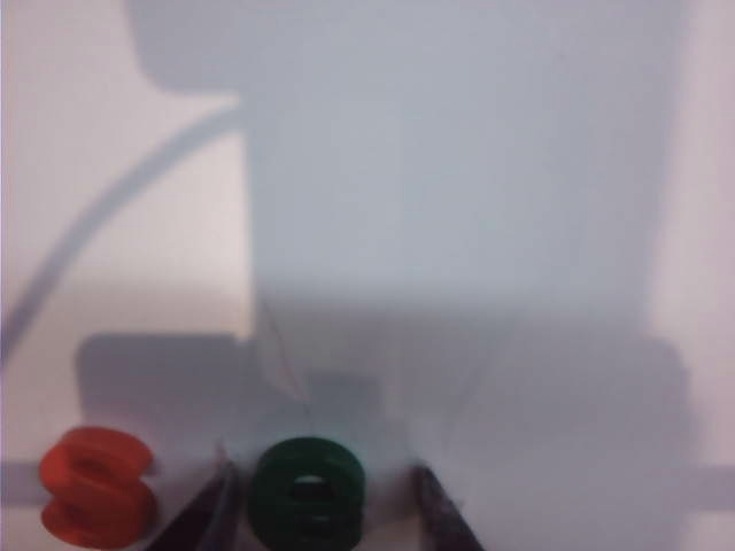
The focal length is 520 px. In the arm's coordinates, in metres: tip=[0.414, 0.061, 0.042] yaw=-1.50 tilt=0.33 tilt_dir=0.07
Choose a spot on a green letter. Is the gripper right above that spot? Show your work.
Green letter: pixel (306, 489)
Where the gripper would land: (325, 473)
Offset right in the picture ≈ -0.004 m
Offset up in the picture ≈ -0.005 m
Picture right, in the arm's axes = (cos(yaw), sin(yaw)) = (cos(-1.50), sin(-1.50)) = (0.071, -0.997)
Picture up, in the arm's axes = (-sin(yaw), cos(yaw)) = (0.997, 0.071)
Move = offset right × picture right + offset up × picture up = -0.004 × (0.071, -0.997) + (-0.005) × (0.997, 0.071) = (-0.005, 0.004) m
Goal = tip + move = (0.414, 0.061) + (-0.005, 0.004) = (0.409, 0.065) m
Length of the move = √((-0.005)² + 0.004²) = 0.006 m
Lined up (within 0.02 m)? 0.006 < 0.02, so yes
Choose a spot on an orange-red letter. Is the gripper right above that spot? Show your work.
Orange-red letter: pixel (98, 487)
Where the gripper would land: (325, 473)
Offset right in the picture ≈ -0.042 m
Offset up in the picture ≈ -0.004 m
Picture right, in the arm's axes = (cos(yaw), sin(yaw)) = (cos(-1.50), sin(-1.50)) = (0.071, -0.997)
Picture up, in the arm's axes = (-sin(yaw), cos(yaw)) = (0.997, 0.071)
Move = offset right × picture right + offset up × picture up = -0.042 × (0.071, -0.997) + (-0.004) × (0.997, 0.071) = (-0.007, 0.042) m
Goal = tip + move = (0.414, 0.061) + (-0.007, 0.042) = (0.407, 0.103) m
Length of the move = √((-0.007)² + 0.042²) = 0.043 m
Lined up (within 0.02 m)? 0.043 ≥ 0.02, so no
